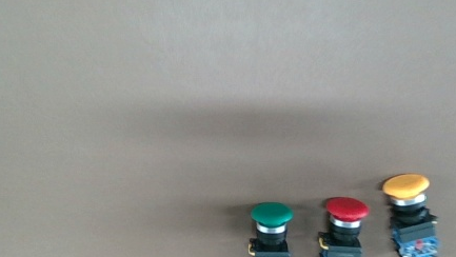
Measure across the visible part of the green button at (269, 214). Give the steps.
True span ≈ 3.8 cm
Endpoints: (251, 214), (292, 214)
Apparent span = 292 - 251 = 41 px
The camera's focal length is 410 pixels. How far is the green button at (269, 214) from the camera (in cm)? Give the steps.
Distance from the camera = focal length × true span / apparent span = 410 × 3.8 / 41 = 38.0 cm
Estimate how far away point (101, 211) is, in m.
0.406
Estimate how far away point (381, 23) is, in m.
0.353
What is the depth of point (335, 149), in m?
0.384
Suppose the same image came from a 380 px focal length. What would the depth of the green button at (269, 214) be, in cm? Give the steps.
Distance from the camera = focal length × true span / apparent span = 380 × 3.8 / 41 = 35.2 cm
